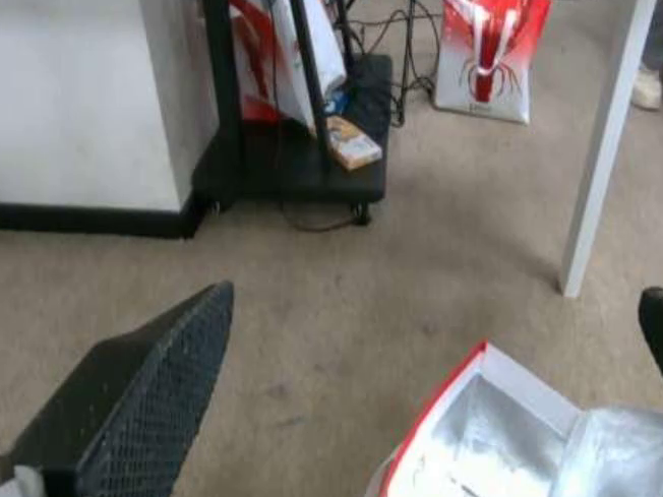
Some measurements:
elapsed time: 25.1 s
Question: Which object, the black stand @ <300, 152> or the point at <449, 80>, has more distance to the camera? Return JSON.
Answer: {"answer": "point at <449, 80>"}

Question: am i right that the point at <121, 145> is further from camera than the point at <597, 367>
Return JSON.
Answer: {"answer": true}

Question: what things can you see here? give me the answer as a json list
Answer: ["black wheeled stand", "bag with a red lobster picture", "cables", "small orange and white box", "white wall with black baseboard", "white table leg", "open white container with a red edge", "carpet", "shoe"]

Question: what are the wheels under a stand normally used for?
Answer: rolling it around

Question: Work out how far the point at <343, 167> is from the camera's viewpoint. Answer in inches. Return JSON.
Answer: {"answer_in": 44.0}

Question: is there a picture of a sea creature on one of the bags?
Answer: yes, there is

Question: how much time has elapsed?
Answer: the elapsed time is 25.1 s.

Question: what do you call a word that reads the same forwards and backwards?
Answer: a word like that is called a palindrome.

